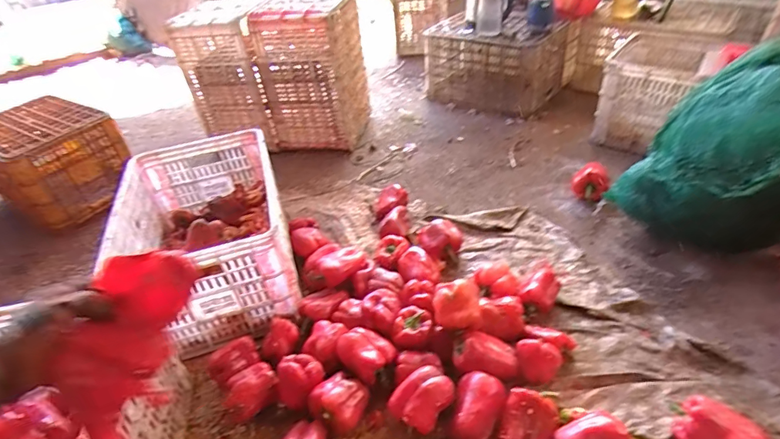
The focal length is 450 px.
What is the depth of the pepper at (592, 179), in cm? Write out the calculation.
Edge pixels: (591, 161), (591, 201)
Actual size ≈ 11.7 cm
Size in the image = 201 - 161 = 40 px
Depth = focal length · actual size / size in the image = 450 · 11.7 / 40 = 131.6 cm
